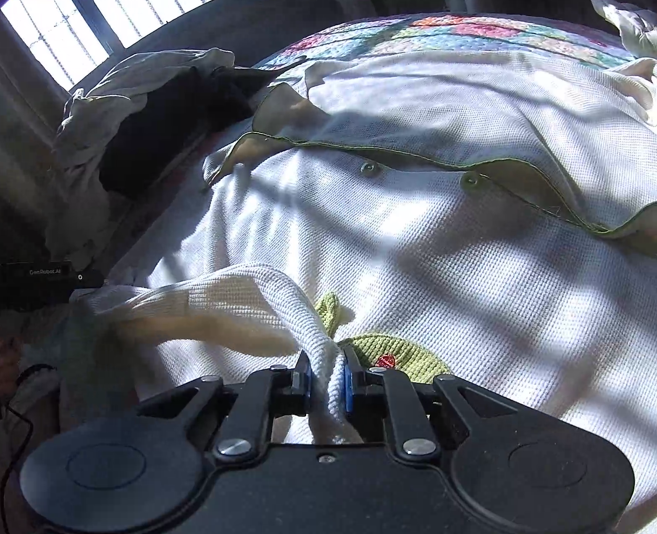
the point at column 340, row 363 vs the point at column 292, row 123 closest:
the point at column 340, row 363
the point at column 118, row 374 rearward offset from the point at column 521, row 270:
3.5in
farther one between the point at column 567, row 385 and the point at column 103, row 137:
the point at column 103, row 137
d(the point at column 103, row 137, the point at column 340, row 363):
21.6in
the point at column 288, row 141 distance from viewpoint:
13.2in
